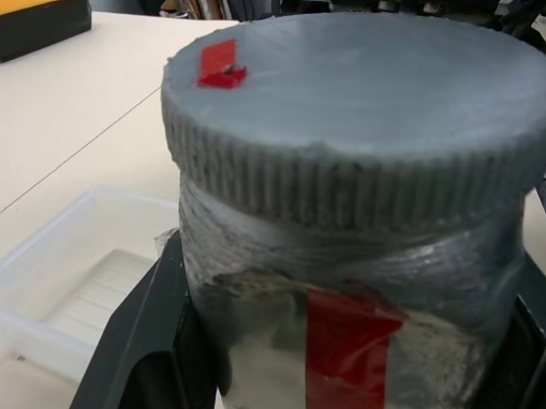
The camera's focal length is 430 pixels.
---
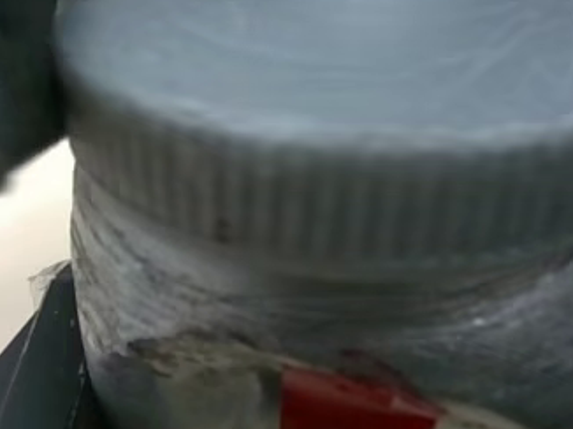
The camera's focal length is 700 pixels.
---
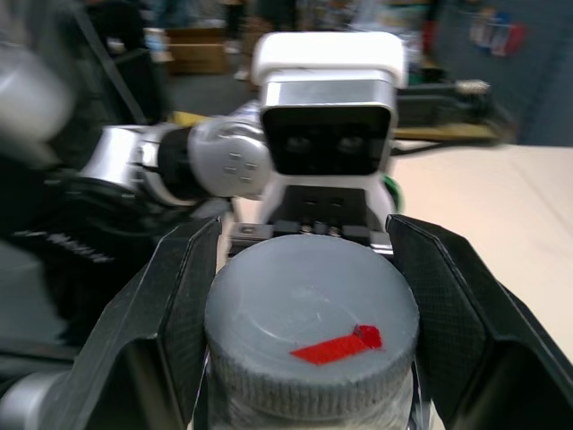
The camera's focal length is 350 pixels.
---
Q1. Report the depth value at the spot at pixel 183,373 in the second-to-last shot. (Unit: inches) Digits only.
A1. 2

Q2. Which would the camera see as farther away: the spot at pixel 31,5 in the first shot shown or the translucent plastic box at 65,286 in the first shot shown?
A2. spot at pixel 31,5 in the first shot shown

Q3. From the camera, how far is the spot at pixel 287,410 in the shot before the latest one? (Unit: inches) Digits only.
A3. 2

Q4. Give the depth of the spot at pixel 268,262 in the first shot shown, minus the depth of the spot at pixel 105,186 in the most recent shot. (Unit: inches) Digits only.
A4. -8

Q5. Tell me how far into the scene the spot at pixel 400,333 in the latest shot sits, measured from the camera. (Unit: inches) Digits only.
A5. 3

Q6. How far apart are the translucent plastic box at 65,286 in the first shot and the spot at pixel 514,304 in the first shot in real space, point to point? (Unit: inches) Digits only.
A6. 11

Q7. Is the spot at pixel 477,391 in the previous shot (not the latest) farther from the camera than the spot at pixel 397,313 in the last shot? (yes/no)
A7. No.

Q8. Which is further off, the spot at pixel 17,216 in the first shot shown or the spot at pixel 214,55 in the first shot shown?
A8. spot at pixel 17,216 in the first shot shown

